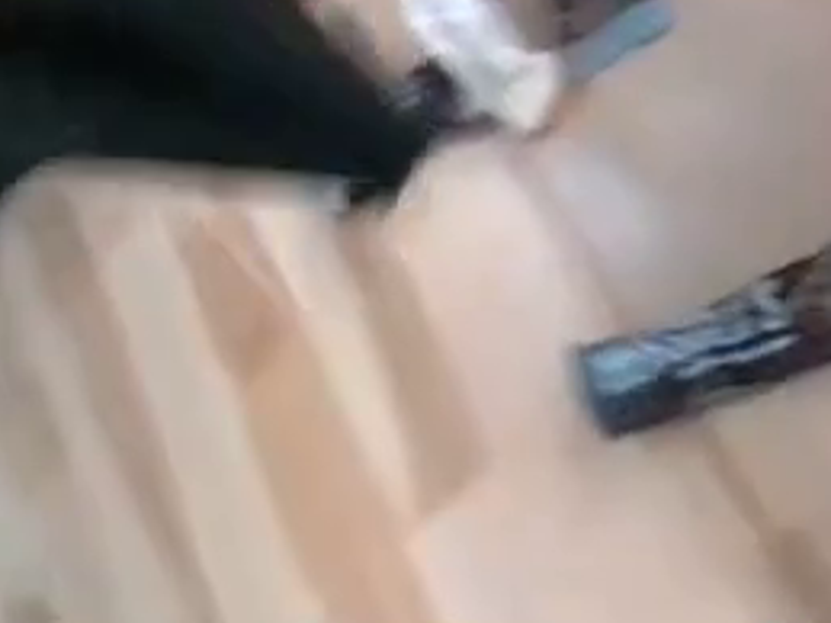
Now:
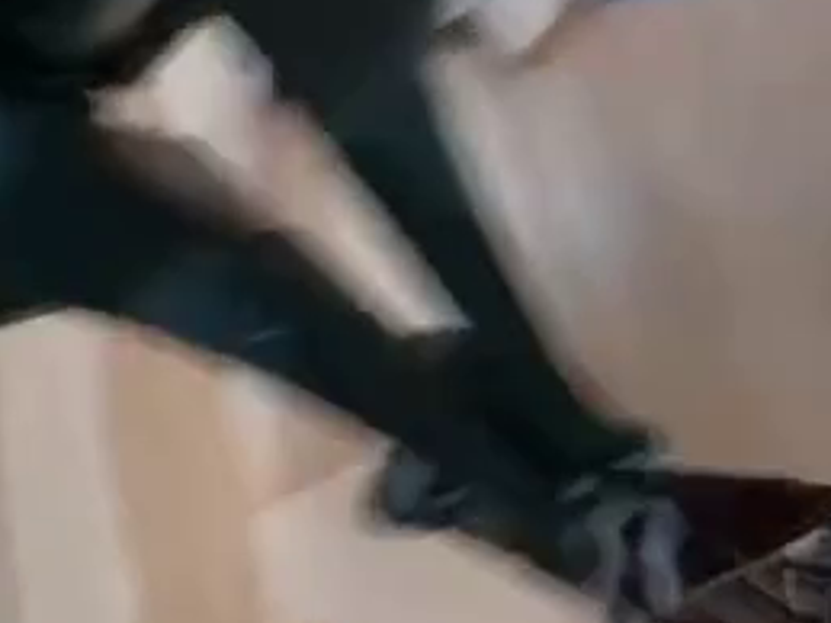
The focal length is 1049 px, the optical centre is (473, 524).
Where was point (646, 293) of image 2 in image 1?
[674, 294]
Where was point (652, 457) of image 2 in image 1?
moved
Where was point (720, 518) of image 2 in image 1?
moved
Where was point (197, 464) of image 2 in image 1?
[350, 512]
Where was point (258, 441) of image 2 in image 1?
[395, 482]
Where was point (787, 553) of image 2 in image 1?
moved
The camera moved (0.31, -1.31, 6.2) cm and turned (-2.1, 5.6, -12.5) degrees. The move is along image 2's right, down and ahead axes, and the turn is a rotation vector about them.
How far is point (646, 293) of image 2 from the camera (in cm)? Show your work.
Same point in image 1: (674, 294)
Lens distortion: small
With the camera's turn undone = (674, 294) rotated by (2.1, -5.6, 12.5) degrees = (620, 295)
Shift in x = 620 - 646 = -26 px
Pixels from centre = 620 - 473 = 147 px
Depth = (focal length * move right - pixels from centre * move ahead) / shift = (1049 * 0.31 - 147 * 6.2) / (-26) = (325.19 - 911.4) / (-26) = -586.21 / (-26) = 22.5 cm
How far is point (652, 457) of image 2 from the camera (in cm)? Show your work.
Same point in image 1: it moved, so can't triangulate
Depth by eye: about 13.6 cm
